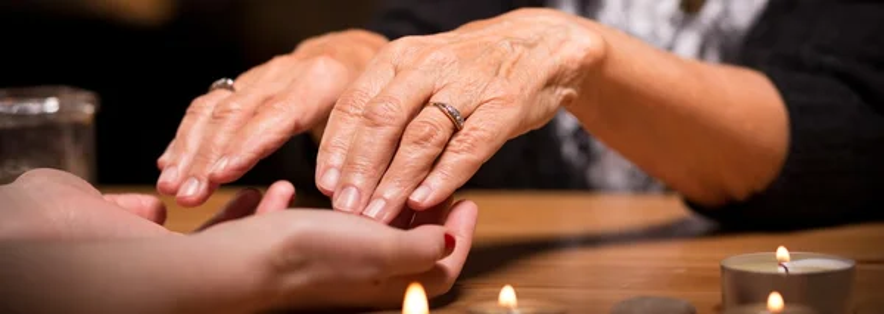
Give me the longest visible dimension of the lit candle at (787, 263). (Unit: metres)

About 0.06 metres.

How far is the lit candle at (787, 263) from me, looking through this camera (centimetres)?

About 82 centimetres.

